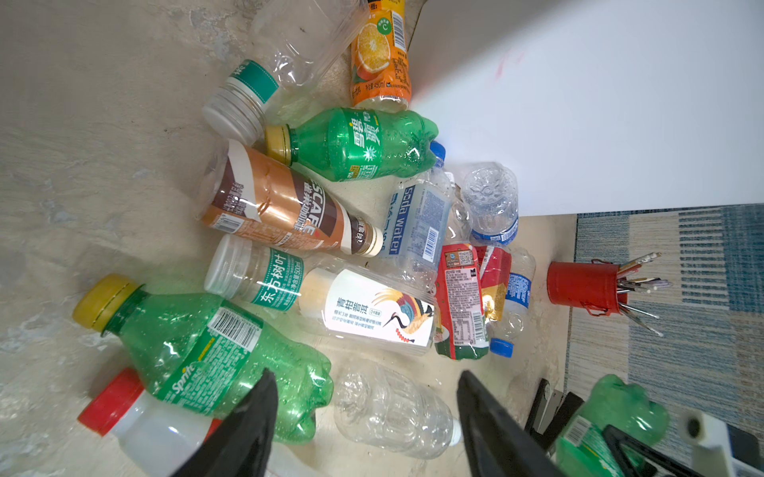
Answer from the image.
The yellow cap at pixel (x=104, y=299) sideways from the fingers: how far? -> Left: 14.5 centimetres.
What's the fingertip-to-target distance if the target is the white cap at pixel (x=227, y=272)? -> 12.3 centimetres.
Could you tell me how far to the left or right the green bottle at pixel (x=203, y=348) is from the fingers? -> Left: 9.5 centimetres.
Does the end effector need a leftward or rightward shift to align with the blue cap at pixel (x=502, y=348)? -> Right.
How far forward until the jaws are level with the yellow cap at pixel (x=104, y=299)? -> 5.8 centimetres.
